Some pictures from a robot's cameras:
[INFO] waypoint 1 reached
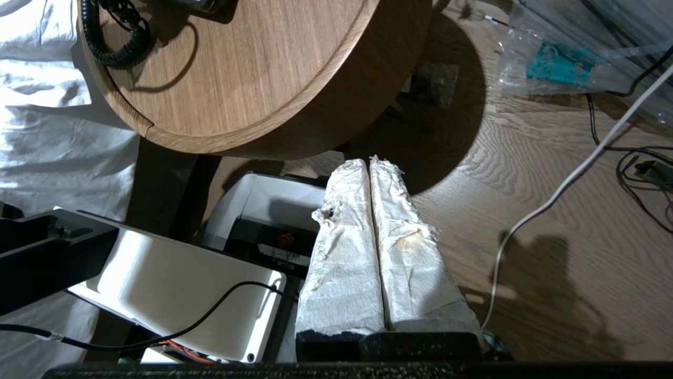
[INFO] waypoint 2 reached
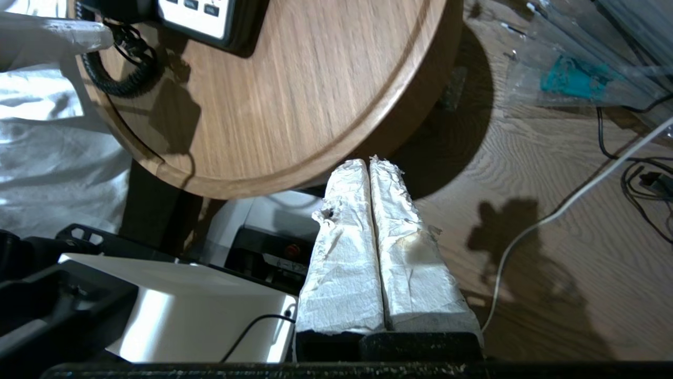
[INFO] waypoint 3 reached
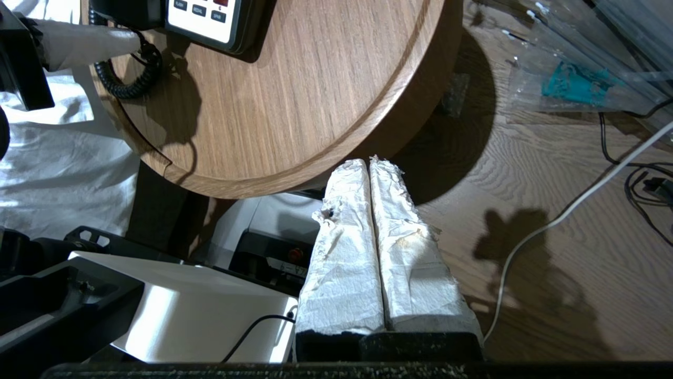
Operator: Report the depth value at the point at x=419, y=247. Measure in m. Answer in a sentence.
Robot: I'd estimate 0.081m.
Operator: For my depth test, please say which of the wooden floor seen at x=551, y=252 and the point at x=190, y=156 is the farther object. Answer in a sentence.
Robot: My answer is the wooden floor seen at x=551, y=252.
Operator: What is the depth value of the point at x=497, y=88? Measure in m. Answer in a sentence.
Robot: It's 0.748m away.
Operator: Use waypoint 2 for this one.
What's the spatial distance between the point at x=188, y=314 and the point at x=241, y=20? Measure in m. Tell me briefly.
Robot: approx 0.255m
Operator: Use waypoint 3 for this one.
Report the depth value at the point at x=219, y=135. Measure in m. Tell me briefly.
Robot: Around 0.330m.
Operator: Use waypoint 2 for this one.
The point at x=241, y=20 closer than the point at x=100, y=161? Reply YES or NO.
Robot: YES
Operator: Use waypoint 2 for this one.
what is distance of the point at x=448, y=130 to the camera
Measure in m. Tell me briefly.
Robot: Estimated at 0.790m.
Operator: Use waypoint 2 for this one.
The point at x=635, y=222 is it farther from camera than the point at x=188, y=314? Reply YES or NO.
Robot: YES
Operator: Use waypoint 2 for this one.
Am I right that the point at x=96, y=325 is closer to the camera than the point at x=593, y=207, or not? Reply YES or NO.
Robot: YES
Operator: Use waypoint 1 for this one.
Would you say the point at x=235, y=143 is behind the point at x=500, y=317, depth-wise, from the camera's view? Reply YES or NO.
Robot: NO
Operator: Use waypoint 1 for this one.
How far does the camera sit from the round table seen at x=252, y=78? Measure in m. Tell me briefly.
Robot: Depth: 0.316m.
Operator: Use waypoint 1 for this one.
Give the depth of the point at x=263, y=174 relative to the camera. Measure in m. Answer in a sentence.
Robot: It's 0.712m away.
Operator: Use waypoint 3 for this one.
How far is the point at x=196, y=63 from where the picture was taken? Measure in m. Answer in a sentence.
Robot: The point at x=196, y=63 sits about 0.335m away.
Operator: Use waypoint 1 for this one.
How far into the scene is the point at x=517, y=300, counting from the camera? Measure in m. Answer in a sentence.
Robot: It's roughly 0.767m from the lens.
